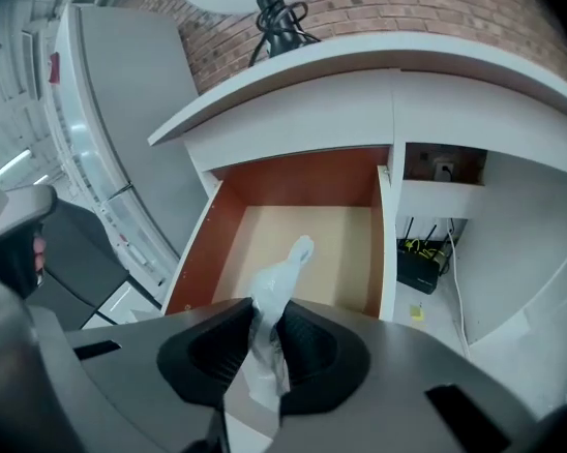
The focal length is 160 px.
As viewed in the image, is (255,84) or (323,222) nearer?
(255,84)

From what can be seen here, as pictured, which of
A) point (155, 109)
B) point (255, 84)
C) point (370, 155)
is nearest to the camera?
point (255, 84)

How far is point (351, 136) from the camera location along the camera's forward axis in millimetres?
148

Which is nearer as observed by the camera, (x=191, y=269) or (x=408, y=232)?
(x=191, y=269)

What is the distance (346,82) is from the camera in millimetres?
111

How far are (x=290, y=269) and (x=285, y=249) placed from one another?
0.193m

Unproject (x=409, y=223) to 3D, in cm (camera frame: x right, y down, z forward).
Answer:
(59.1, -0.8, 64.1)

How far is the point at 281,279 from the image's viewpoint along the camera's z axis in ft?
0.331

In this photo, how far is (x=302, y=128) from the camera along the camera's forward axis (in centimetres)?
15.9

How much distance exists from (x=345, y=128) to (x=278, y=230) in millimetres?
218

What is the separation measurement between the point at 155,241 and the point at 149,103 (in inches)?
21.57

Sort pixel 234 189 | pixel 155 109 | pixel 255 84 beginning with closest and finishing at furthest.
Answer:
pixel 255 84
pixel 234 189
pixel 155 109

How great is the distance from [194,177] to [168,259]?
39.1cm

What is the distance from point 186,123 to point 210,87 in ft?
2.455

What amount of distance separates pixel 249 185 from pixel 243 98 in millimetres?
168

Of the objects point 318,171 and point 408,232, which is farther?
point 408,232

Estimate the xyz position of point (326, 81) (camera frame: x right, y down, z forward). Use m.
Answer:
(0.045, -0.139, 0.116)

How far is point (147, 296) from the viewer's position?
1.890 ft

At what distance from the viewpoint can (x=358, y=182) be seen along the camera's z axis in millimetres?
217

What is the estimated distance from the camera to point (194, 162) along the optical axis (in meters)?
0.258

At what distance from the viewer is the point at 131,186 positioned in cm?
39.0

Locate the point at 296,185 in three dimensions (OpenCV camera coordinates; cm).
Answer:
(2.3, -6.9, 26.1)

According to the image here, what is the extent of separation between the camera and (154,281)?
1.070 meters
